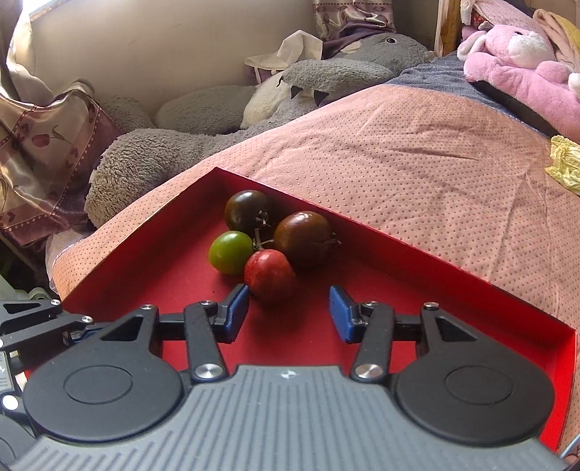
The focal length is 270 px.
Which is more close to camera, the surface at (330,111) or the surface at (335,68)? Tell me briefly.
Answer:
The surface at (330,111) is the nearer one.
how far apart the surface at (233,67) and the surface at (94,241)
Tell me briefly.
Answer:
Looks like 1.091 meters.
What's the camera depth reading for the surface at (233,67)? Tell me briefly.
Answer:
Looks like 1.046 meters.
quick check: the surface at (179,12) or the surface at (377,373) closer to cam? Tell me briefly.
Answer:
The surface at (377,373) is the nearer one.
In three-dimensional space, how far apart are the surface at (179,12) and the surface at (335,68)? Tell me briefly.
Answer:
approx 0.672 meters
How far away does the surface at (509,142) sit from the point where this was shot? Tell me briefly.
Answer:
About 0.286 meters.
